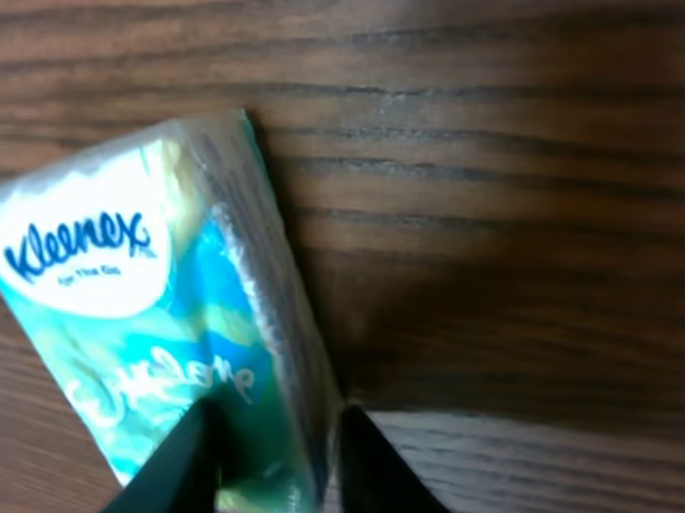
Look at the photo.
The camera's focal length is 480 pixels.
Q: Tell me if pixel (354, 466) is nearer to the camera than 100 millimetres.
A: yes
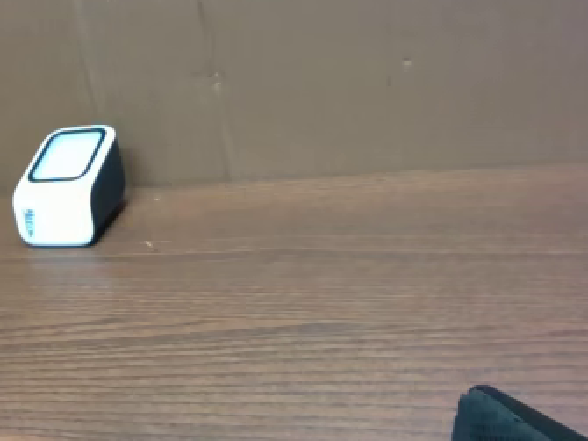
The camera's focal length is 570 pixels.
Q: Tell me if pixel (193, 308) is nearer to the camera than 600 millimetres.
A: yes
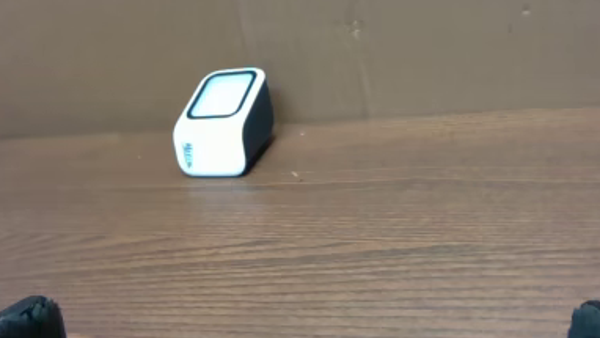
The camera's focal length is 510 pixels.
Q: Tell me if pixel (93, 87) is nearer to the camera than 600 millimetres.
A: no
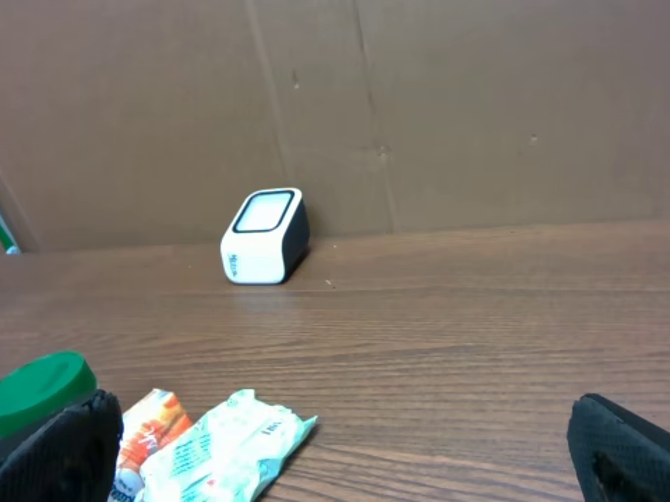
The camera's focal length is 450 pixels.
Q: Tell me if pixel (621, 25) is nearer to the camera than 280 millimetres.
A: no
